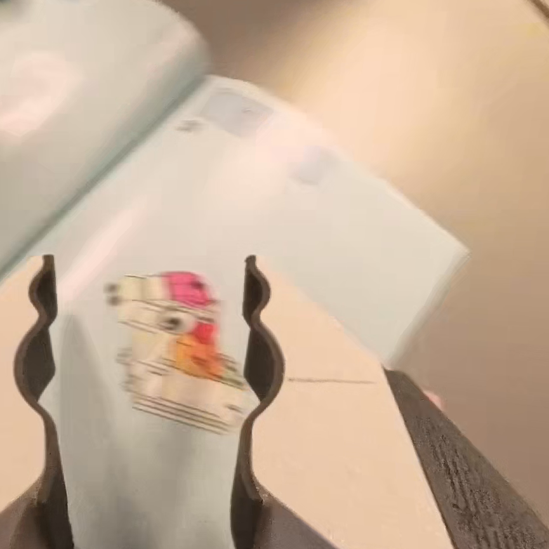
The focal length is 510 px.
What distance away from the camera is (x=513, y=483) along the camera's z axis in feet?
0.603

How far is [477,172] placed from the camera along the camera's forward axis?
0.234 m

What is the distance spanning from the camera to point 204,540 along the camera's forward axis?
0.147 m

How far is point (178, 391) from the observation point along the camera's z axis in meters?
0.161

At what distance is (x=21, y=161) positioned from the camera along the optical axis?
177mm

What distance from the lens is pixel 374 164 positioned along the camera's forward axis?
222mm

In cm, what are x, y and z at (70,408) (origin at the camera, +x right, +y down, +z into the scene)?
(-6.5, 4.2, 14.8)

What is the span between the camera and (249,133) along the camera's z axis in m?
0.210

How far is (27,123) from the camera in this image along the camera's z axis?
18.4 cm

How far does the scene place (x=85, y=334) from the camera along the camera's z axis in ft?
0.518
